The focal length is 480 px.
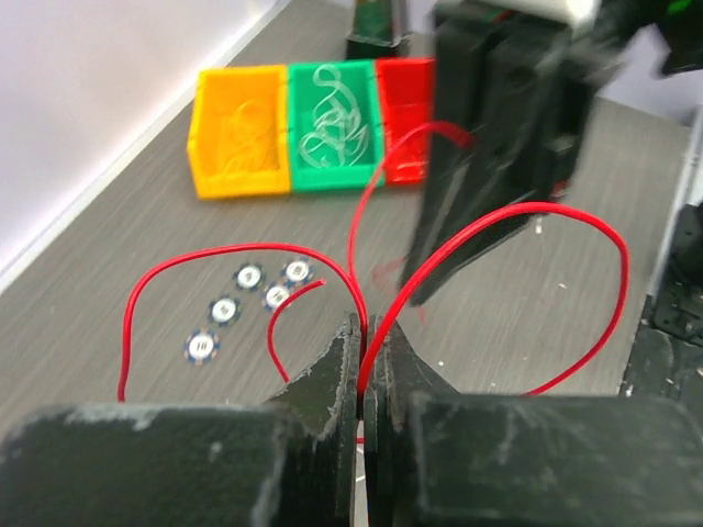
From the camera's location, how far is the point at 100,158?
0.69 metres

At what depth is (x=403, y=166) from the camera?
24.30 inches

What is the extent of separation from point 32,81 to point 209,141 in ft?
0.66

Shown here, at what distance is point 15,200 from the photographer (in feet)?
1.98

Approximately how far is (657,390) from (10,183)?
31.22 inches

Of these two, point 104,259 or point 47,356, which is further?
point 104,259

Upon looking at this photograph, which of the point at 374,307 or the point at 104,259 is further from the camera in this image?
the point at 104,259

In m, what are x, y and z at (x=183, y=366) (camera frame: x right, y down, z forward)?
(-0.189, 0.116, 0.547)

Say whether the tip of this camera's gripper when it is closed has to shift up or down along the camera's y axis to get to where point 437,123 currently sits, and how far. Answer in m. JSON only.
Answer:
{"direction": "up", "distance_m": 0.081}

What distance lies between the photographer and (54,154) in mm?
621

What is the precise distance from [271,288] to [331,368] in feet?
1.64

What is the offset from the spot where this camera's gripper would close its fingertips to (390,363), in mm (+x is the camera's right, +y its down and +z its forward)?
(3, 2, -51)

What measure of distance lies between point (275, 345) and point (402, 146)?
13.20 inches

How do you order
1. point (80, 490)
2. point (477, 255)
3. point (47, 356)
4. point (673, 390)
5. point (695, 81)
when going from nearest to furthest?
point (80, 490)
point (477, 255)
point (673, 390)
point (47, 356)
point (695, 81)

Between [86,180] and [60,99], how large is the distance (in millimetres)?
115

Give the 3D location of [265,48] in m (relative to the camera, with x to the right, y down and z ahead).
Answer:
(-0.143, -0.359, 0.801)

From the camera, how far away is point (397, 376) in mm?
91

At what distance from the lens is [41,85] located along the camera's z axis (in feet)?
1.87

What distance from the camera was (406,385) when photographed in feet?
0.28

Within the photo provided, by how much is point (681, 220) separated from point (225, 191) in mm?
608

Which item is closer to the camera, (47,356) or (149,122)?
(47,356)

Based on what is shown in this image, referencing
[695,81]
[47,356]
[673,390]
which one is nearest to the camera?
[673,390]

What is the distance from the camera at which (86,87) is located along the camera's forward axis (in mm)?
622

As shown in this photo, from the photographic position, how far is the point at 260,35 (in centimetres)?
81.8

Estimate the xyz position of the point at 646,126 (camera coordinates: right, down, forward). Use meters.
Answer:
(0.452, -0.210, 0.698)

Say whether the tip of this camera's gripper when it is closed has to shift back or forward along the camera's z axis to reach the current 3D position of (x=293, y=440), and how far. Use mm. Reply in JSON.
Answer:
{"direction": "back", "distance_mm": 115}

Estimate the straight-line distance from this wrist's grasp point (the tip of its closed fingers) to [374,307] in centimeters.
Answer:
42.5
